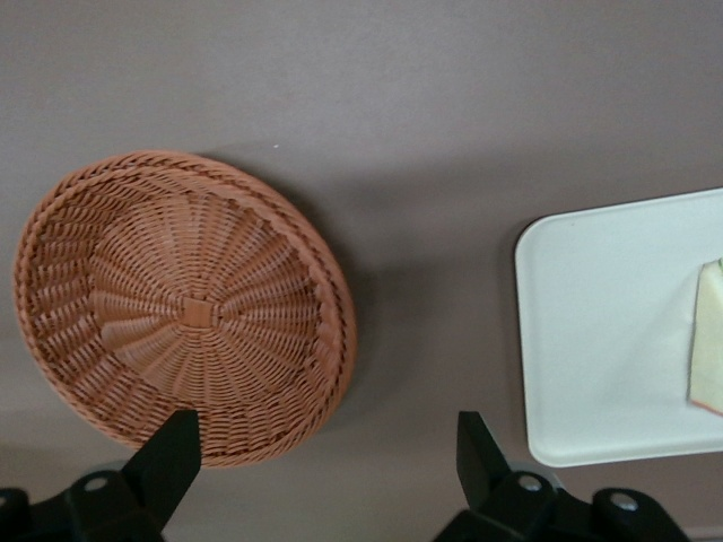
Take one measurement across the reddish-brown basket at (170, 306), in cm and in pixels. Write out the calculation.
Physical size ≈ 28.5 cm
Edge pixels: (14, 263), (355, 350)
Apparent size = √((355 − 14)² + (350 − 263)²) = 352 px
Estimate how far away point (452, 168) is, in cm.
36.5
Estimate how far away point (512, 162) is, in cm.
36.0
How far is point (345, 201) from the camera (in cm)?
37.8
